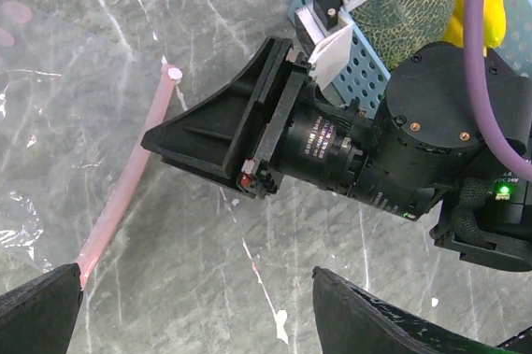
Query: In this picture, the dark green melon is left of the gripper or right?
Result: Right.
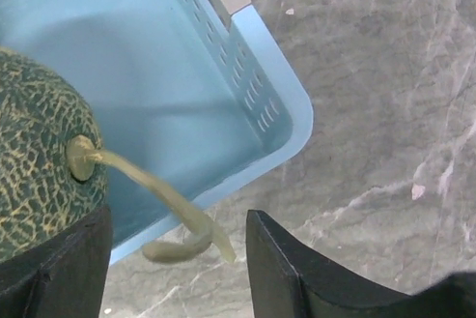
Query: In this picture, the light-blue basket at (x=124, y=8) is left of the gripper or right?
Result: Left.
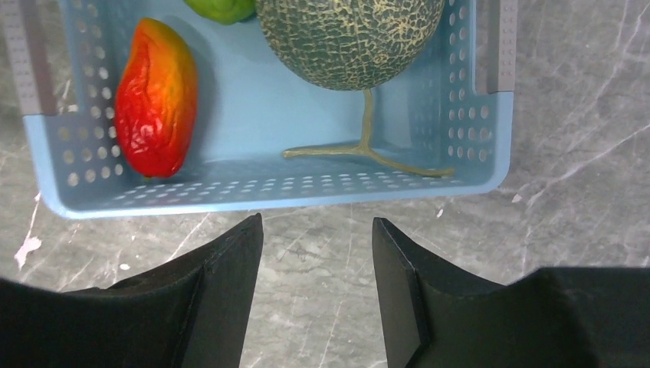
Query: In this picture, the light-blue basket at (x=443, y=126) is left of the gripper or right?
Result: Right.
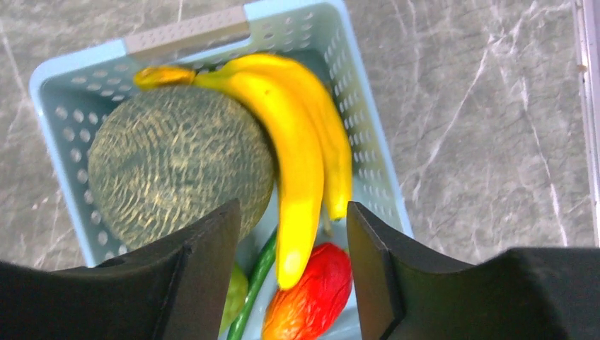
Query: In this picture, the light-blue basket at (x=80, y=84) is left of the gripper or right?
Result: Left.
